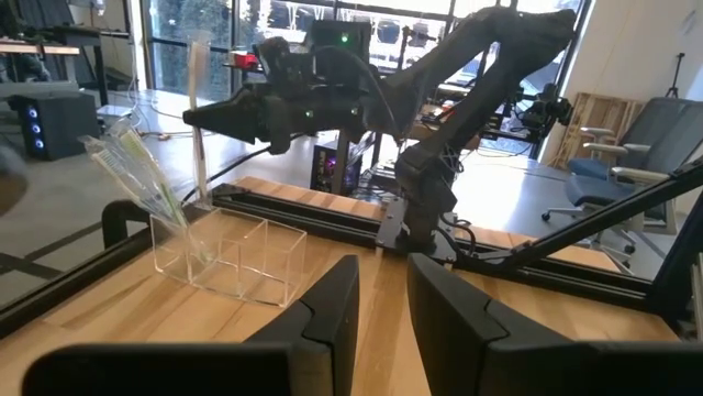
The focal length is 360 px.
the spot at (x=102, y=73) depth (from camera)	358.0 centimeters
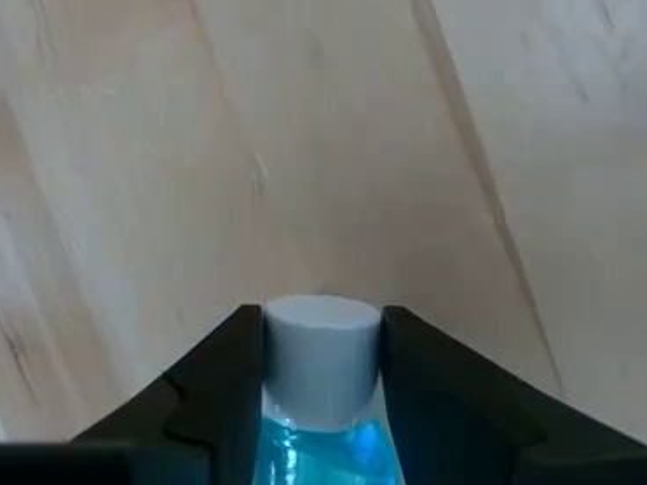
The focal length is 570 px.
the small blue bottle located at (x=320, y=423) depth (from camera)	9.8 centimeters
